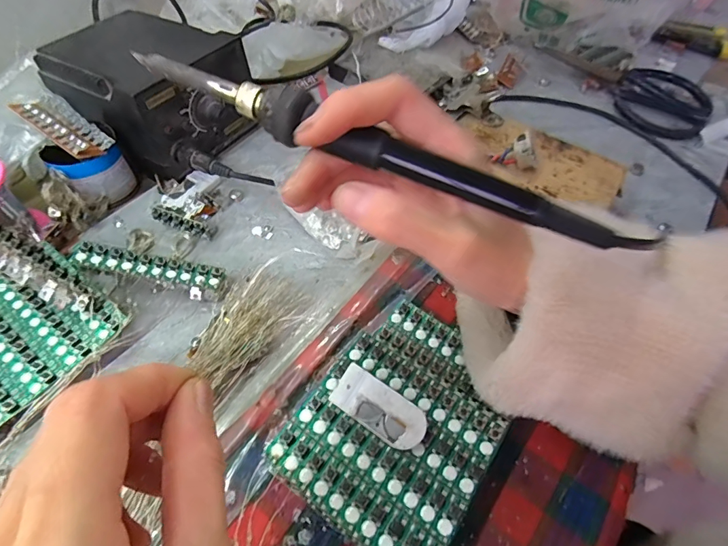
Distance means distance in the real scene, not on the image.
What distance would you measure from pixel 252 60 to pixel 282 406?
37.3 centimetres

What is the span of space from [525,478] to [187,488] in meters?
0.196

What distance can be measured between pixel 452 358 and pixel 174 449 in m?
0.181

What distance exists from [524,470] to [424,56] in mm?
449

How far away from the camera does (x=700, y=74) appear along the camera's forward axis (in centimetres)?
52.2

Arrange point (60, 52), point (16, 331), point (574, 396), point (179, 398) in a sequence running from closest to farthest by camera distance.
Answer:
point (179, 398), point (574, 396), point (16, 331), point (60, 52)

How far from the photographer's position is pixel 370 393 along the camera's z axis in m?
0.221

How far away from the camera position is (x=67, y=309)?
0.268m

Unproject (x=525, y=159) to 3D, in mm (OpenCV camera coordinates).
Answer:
(123, -87, 322)

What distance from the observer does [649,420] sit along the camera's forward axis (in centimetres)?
19.9

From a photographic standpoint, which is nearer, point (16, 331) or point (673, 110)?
point (16, 331)

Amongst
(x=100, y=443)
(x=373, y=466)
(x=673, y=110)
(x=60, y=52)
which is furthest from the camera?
(x=673, y=110)

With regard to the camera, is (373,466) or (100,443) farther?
(373,466)

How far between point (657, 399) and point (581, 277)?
70 millimetres

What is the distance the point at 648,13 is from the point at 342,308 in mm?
478

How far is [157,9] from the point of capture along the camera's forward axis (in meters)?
0.508

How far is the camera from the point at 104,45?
0.345m

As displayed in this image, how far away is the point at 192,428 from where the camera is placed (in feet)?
0.406

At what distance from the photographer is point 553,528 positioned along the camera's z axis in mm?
225

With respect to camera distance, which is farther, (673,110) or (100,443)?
(673,110)

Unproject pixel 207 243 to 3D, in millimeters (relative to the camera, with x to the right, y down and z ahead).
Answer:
(-122, -23, 328)

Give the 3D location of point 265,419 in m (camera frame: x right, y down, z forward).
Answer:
(-0.058, 0.086, 0.248)

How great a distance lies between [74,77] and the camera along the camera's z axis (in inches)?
13.13
